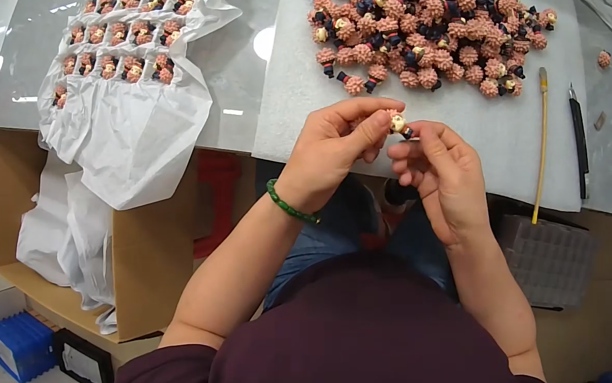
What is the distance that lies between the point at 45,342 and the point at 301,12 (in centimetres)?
192.9

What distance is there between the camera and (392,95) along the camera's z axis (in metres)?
0.310

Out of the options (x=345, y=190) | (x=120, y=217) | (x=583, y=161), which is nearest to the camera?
(x=583, y=161)

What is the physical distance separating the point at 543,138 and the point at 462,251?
0.170 m

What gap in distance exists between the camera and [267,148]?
332mm

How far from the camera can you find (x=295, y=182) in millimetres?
251

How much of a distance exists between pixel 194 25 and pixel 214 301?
293 millimetres

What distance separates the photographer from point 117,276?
0.420 metres

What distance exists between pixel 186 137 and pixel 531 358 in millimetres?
443

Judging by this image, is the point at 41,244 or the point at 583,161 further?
the point at 41,244

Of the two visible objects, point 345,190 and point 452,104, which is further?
point 345,190

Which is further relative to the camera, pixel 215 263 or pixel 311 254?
pixel 311 254

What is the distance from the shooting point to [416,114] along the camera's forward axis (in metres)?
0.304

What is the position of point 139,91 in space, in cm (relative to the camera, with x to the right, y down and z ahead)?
(-19.1, -11.4, 31.7)

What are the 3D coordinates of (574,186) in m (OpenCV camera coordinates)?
(0.318, -0.003, 0.276)

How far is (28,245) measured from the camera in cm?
48.1

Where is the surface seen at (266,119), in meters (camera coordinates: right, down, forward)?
(-0.042, -0.076, 0.329)

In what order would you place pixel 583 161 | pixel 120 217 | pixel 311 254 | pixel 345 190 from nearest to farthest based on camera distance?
pixel 583 161
pixel 120 217
pixel 311 254
pixel 345 190

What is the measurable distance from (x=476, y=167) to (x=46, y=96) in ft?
1.823

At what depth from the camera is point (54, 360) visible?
1.143 meters

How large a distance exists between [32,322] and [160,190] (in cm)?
185.3

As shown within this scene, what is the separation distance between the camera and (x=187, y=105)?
0.324 meters

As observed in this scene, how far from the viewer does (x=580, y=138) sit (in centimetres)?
26.7
